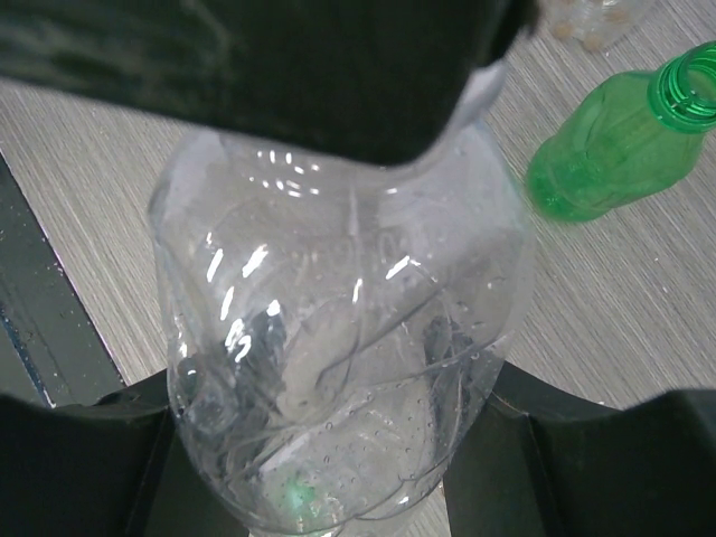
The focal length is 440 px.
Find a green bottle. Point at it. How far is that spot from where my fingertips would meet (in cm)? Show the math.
Where the fingertips would meet: at (351, 321), depth: about 14.9 cm
Green bottle: at (632, 140), depth: about 18.9 cm
Ahead = object depth - fingertip depth = 18.9 - 14.9 = 4.0 cm
Right of the fingertips: about 12.2 cm
Down from the fingertips: about -7.4 cm
Distance = sqrt(ahead^2 + right^2 + down^2) = sqrt(4.0^2 + 12.2^2 + (-7.4)^2) = 14.8 cm
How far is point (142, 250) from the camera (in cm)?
33.7
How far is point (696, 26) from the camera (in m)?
0.313
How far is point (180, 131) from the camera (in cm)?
34.2
